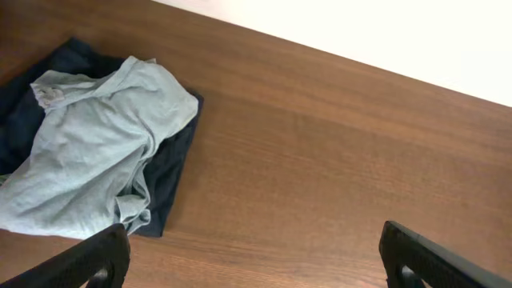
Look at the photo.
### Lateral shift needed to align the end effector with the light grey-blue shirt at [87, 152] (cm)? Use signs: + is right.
-20.9

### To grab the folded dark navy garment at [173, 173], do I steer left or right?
left

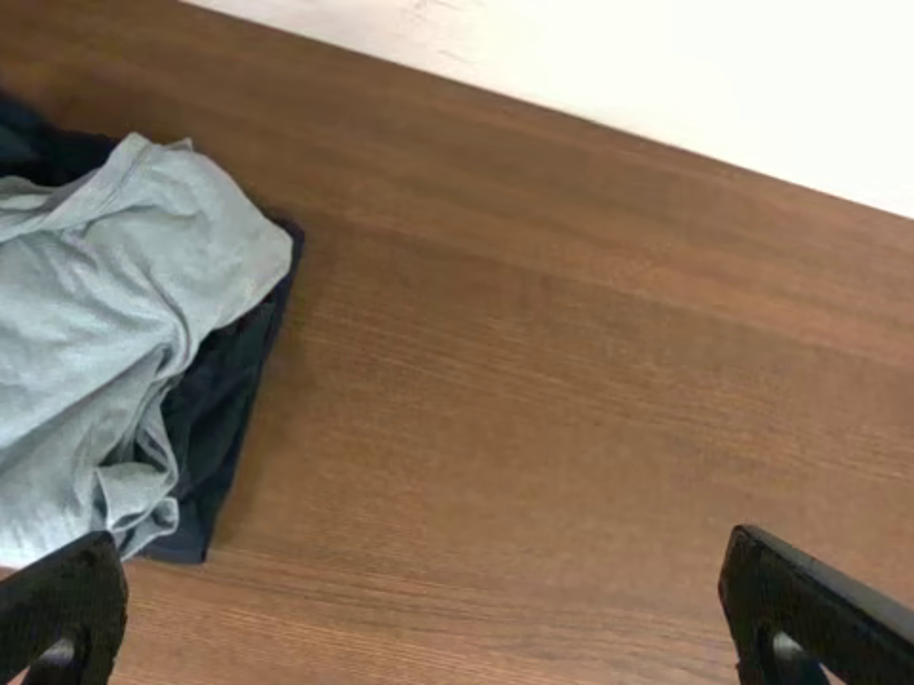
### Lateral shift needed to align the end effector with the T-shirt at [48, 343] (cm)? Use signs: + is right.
-20.0

